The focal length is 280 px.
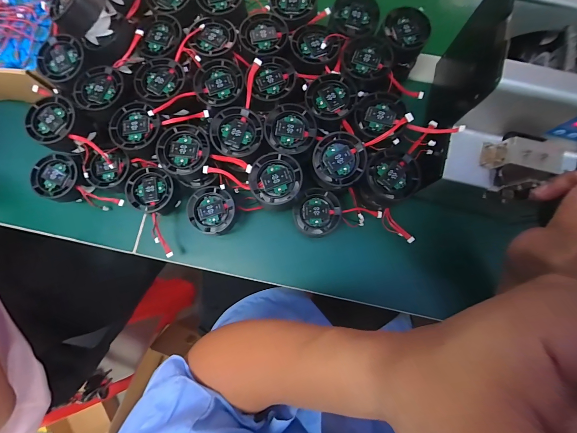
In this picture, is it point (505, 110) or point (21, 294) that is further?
point (21, 294)

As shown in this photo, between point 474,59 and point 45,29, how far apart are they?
452 mm

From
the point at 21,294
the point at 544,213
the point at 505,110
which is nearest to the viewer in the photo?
the point at 544,213

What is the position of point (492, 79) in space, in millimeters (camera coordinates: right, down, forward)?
(159, -107, 221)

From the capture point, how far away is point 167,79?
0.981 feet

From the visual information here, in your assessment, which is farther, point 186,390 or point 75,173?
point 75,173

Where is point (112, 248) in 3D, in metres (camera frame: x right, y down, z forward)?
(-0.214, 0.039, 0.345)

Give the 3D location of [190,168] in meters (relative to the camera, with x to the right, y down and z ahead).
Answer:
(-0.098, -0.048, 0.284)

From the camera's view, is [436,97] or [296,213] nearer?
[296,213]

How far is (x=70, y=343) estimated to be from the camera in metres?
0.473

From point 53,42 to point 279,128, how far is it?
262 mm

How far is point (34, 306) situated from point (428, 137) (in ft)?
1.991

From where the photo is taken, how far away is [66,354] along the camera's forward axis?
0.482 meters

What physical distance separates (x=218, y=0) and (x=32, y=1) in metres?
0.218

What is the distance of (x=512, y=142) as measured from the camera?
25.1 cm

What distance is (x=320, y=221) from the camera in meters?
0.310

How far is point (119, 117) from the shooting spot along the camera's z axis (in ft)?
0.965

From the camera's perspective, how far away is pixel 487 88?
0.225 metres

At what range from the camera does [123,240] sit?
348mm

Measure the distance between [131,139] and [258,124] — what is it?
0.132 metres

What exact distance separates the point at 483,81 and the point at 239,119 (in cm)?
22.0

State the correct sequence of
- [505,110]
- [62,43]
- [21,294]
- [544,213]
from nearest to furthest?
1. [544,213]
2. [505,110]
3. [62,43]
4. [21,294]

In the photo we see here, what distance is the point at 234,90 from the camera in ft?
0.978
